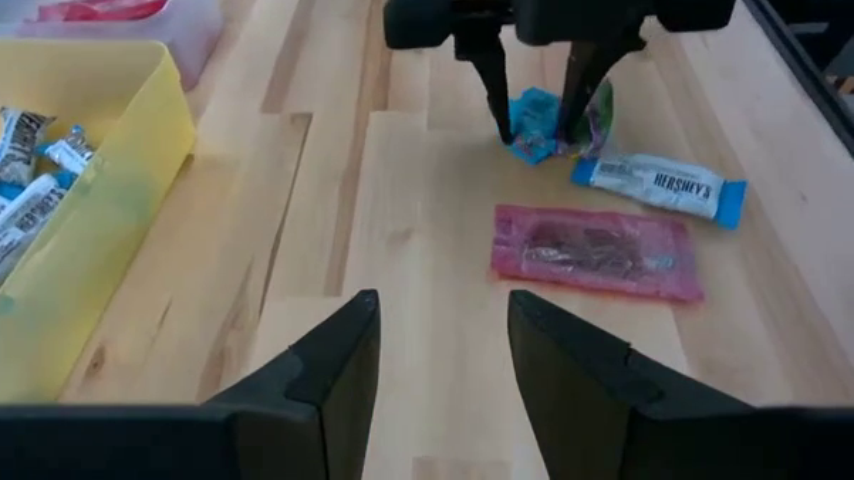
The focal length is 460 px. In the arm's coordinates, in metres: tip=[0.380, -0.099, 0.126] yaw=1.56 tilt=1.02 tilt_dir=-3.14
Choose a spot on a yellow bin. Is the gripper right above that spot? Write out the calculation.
Yellow bin: pixel (104, 84)
Going straight down, the gripper lands at: (434, 444)
Gap right in the image ≈ -0.228 m
Gap up in the image ≈ 0.232 m
Image right, in the arm's axes = (cos(yaw), sin(yaw)) = (cos(1.56), sin(1.56)) = (0.011, 1.000)
Image up, in the arm's axes = (-sin(yaw), cos(yaw)) = (-1.000, 0.011)
Move = gap right × image right + gap up × image up = -0.228 × (0.011, 1.000) + 0.232 × (-1.000, 0.011) = (-0.235, -0.225) m
New position = tip + move = (0.380, -0.099) + (-0.235, -0.225) = (0.145, -0.324) m
Distance to move = √((-0.235)² + (-0.225)²) = 0.325 m
Lined up (within 0.02 m)? 0.325 ≥ 0.02, so no
